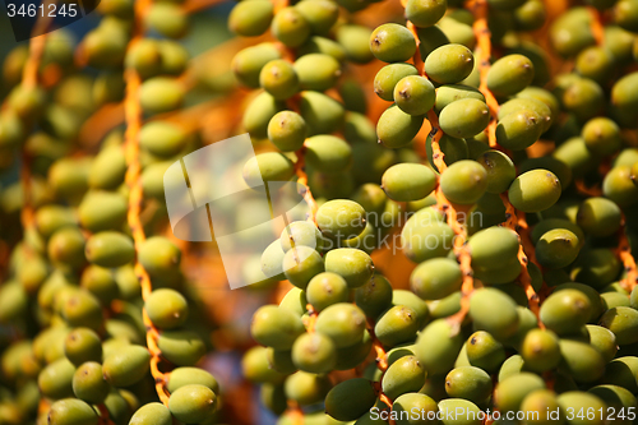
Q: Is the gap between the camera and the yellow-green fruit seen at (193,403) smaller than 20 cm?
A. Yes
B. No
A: B.
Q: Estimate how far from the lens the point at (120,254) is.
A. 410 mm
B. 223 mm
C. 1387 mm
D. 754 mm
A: A.
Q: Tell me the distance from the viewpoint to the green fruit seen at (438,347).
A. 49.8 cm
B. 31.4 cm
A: B.
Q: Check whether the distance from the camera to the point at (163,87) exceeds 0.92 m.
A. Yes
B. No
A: B.
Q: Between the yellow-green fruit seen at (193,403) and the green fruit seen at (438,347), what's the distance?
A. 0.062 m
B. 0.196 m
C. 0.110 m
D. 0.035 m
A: C.
